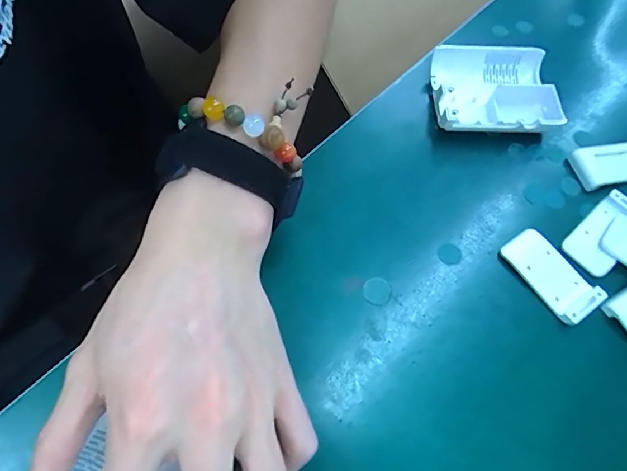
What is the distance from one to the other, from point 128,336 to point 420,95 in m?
0.254

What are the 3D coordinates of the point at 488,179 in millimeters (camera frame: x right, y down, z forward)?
(116, -37, 280)

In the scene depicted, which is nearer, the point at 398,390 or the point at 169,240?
the point at 169,240

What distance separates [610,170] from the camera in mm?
281

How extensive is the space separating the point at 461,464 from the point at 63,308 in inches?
10.37

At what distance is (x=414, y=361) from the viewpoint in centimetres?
23.0

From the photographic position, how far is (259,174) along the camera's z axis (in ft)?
0.673

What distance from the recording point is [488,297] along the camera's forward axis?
0.243 meters

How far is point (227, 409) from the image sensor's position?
0.164 m

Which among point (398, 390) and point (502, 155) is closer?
point (398, 390)

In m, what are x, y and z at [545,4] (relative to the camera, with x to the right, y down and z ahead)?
(0.187, -0.186, 0.342)

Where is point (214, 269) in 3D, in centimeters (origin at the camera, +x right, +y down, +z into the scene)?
(-4.3, 1.5, 18.3)

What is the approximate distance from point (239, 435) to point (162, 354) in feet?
0.145

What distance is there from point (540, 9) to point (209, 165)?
0.307 metres

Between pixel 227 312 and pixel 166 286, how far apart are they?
0.028m

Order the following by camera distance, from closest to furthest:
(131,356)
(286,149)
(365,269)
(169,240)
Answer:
(131,356) → (169,240) → (286,149) → (365,269)

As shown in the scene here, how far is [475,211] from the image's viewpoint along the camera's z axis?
0.889ft

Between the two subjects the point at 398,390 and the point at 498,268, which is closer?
the point at 398,390

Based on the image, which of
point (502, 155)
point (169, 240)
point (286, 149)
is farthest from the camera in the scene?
point (502, 155)

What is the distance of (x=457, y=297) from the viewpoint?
0.806 ft

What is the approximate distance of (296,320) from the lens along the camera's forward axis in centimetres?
24.1

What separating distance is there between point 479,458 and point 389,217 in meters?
0.142

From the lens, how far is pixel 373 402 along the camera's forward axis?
22.1cm
